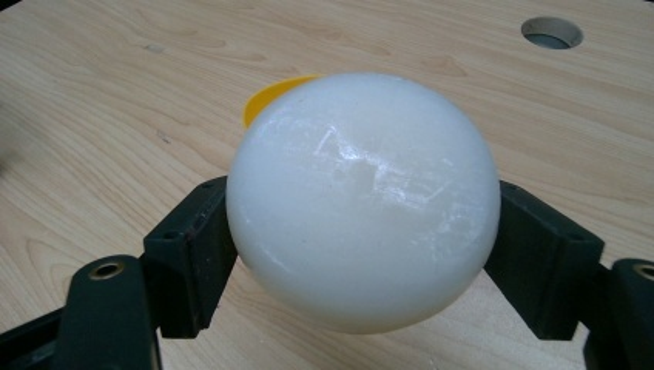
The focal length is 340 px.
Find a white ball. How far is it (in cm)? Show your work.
Position in the image: (364, 184)
Endpoints: (251, 125), (476, 275)
Apparent span = sqrt((476 - 251)**2 + (275 - 125)**2) = 270 px
True span ~ 6.0 cm
Depth = focal length * true span / apparent span = 340 * 6.0 / 270 = 7.6 cm
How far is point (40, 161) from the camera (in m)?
0.26
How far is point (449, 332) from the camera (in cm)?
16.9
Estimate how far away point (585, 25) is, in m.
0.30
